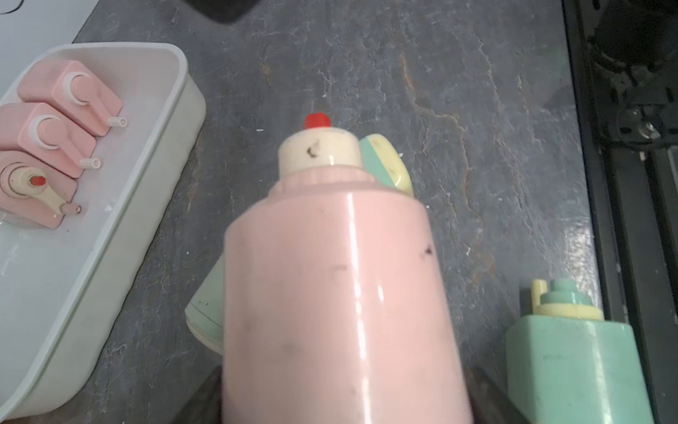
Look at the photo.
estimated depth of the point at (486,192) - 31.1 cm
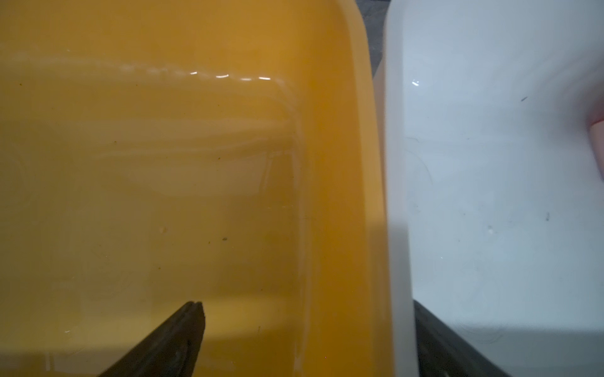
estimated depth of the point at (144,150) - 14.1 cm
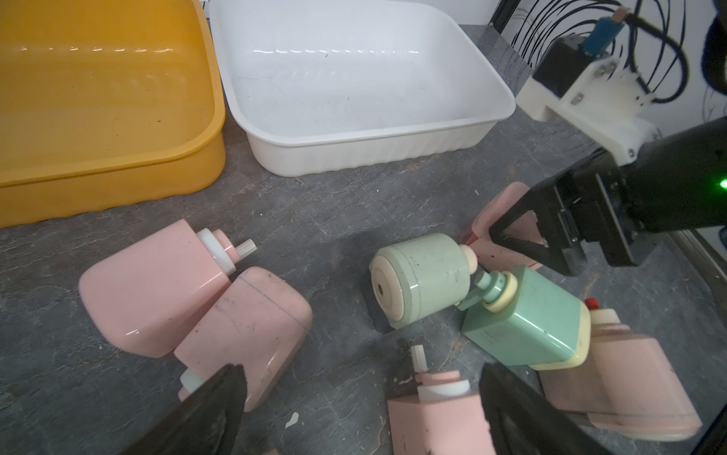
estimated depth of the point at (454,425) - 14.9 cm
